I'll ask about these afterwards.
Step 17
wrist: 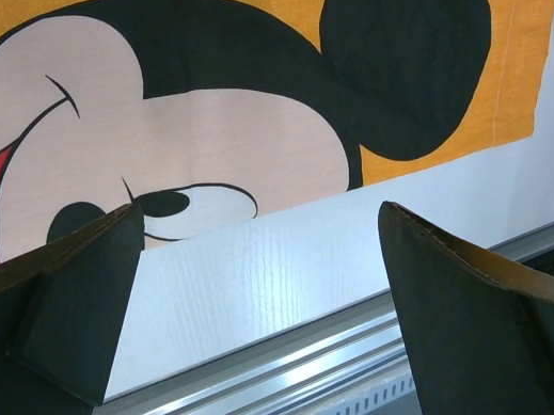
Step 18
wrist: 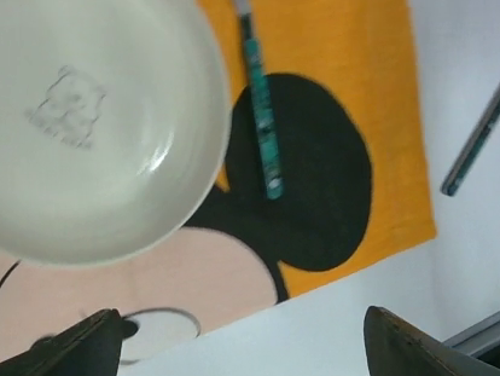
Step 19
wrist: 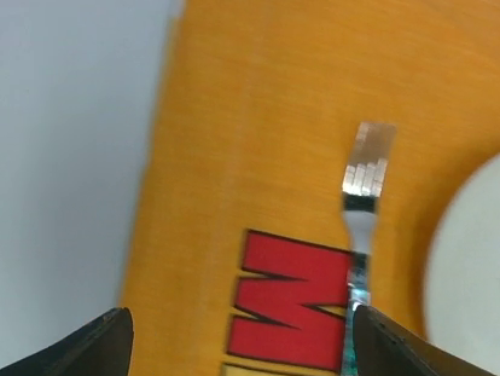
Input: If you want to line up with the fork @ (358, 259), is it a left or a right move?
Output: right
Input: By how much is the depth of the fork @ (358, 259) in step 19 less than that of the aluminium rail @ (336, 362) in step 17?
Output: 8.1 cm
